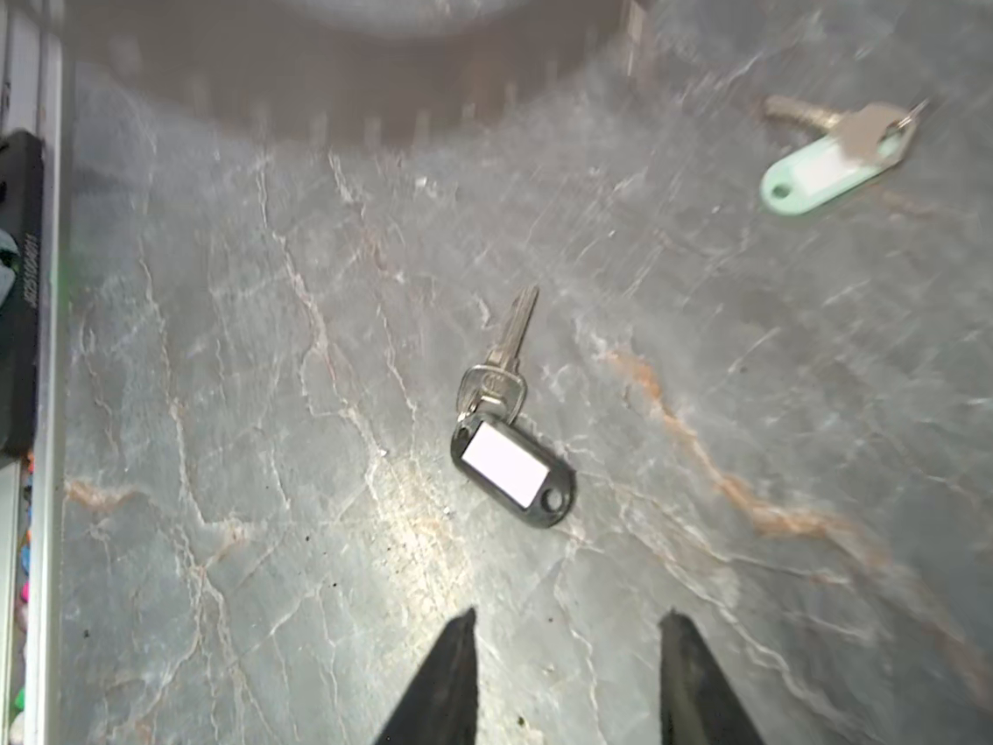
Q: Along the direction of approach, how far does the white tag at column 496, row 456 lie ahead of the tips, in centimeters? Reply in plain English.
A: Around 10.1 cm forward.
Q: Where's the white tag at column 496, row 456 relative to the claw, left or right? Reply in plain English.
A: Hmm, left.
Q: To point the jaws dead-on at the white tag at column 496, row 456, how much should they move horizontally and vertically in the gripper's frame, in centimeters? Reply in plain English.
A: It's 2.2 cm left and 4.6 cm down.
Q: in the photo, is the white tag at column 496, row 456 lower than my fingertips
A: No.
